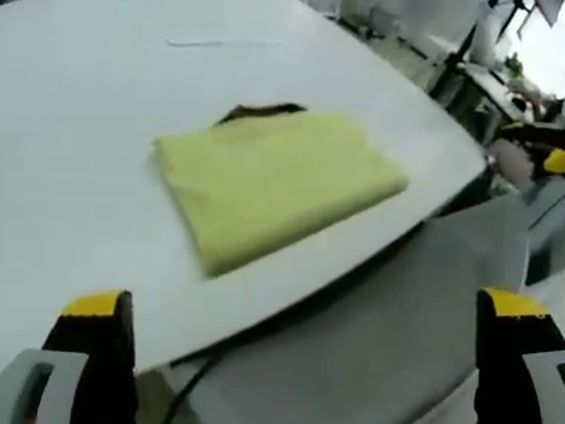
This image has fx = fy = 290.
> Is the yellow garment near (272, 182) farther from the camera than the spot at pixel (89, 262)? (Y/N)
Y
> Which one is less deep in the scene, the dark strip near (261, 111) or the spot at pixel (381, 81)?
dark strip near (261, 111)
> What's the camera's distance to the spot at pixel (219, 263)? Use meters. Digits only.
0.292
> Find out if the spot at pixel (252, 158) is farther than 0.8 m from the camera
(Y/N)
N
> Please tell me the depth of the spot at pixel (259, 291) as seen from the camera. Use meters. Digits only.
0.299
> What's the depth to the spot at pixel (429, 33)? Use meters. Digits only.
3.730
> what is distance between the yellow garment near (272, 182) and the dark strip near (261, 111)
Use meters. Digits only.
0.150
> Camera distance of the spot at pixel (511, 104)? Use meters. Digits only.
0.763
